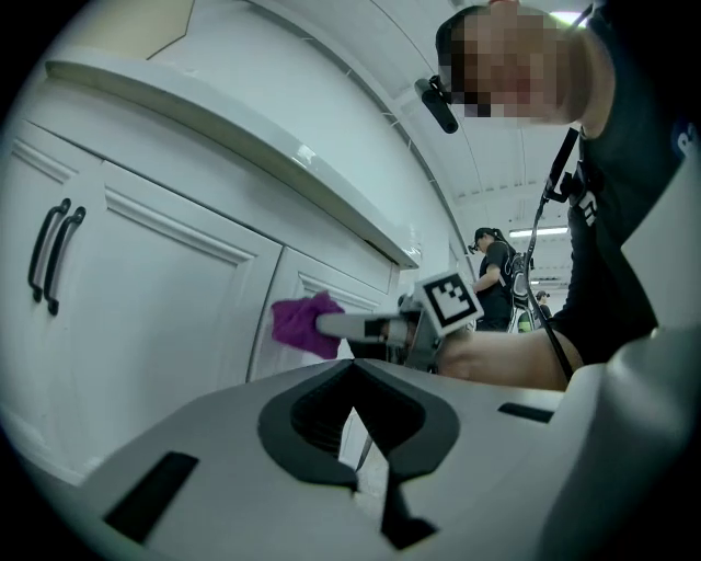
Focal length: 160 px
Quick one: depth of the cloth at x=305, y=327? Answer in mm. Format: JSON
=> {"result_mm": 183}
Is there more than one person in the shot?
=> Yes, there is.
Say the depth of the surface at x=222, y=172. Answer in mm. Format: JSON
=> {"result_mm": 167}
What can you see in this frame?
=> White cabinets with dark handles, a gripper holding a purple cloth, a square black-and-white marker, and people in dark clothes.
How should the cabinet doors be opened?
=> Grip a door by its handle and pull gently so the white finish doesn't get scratched.
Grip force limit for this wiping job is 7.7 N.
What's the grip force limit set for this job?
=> 7.7 N
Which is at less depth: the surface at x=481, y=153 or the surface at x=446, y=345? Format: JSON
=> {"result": "surface at x=446, y=345"}
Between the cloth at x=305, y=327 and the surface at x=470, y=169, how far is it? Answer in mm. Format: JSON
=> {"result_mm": 3003}
